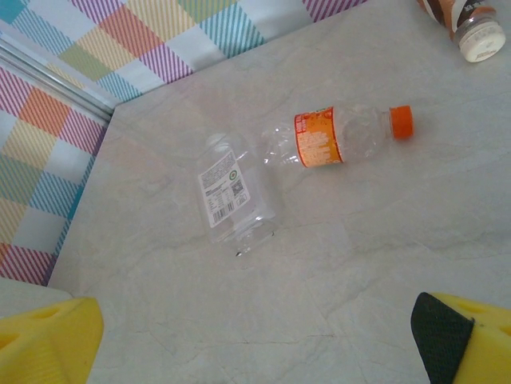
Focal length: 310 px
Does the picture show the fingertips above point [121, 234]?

nope

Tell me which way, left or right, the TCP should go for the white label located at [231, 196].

left

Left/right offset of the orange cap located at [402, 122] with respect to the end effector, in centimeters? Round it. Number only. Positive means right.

14

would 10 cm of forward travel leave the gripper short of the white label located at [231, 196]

yep

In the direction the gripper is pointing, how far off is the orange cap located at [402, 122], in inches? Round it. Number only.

9

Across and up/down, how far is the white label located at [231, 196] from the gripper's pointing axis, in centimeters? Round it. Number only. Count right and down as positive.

(-3, 9)

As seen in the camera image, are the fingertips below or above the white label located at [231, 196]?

below

